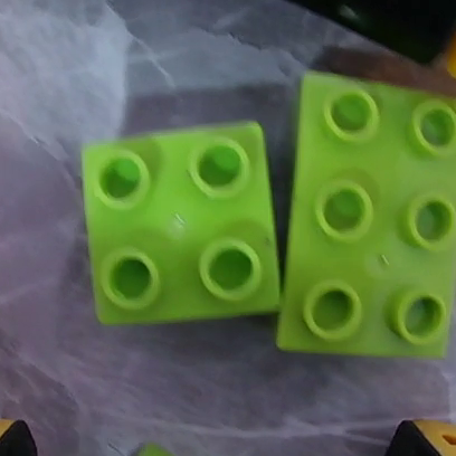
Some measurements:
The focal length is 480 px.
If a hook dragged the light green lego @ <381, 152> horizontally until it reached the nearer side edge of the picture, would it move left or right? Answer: right
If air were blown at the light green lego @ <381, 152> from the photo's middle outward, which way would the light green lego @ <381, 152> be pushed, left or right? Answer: right
